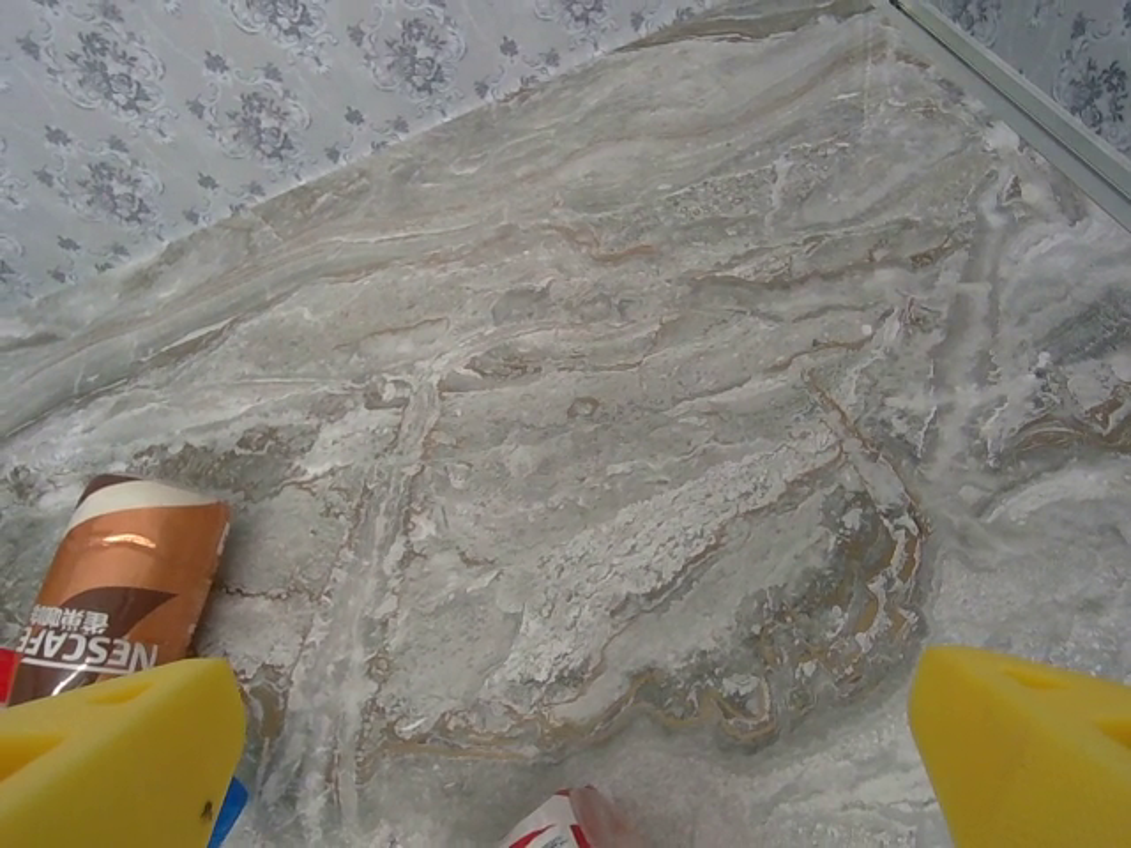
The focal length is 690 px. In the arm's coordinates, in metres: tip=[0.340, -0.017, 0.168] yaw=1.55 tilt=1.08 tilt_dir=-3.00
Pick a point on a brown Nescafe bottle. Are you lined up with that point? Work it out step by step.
Brown Nescafe bottle: at (124, 592)
Where the gripper would land if lowered straight down: (718, 806)
Error right in the image ~ -0.209 m
Error up in the image ~ 0.076 m
Image right, in the arm's axes = (cos(yaw), sin(yaw)) = (cos(1.55), sin(1.55)) = (0.021, 1.000)
Image up, in the arm's axes = (-sin(yaw), cos(yaw)) = (-1.000, 0.021)
Move = error right * image right + error up * image up = -0.209 * (0.021, 1.000) + 0.076 * (-1.000, 0.021) = (-0.080, -0.207) m
Target = tip + move = (0.340, -0.017) + (-0.080, -0.207) = (0.260, -0.224) m
Length of the move = sqrt((-0.080)**2 + (-0.207)**2) = 0.222 m
Lined up (within 0.02 m)? 0.222 >= 0.02, so no
